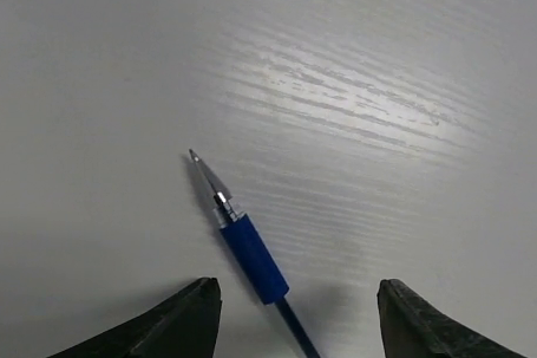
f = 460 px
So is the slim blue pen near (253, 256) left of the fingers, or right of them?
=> left
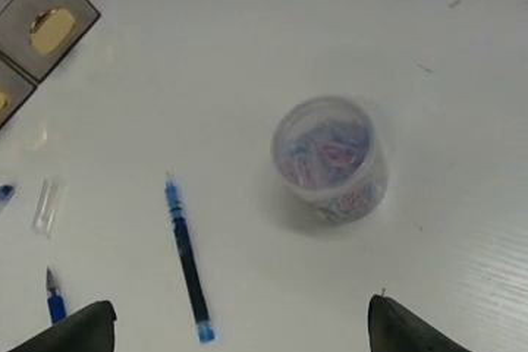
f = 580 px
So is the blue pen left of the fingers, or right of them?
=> left
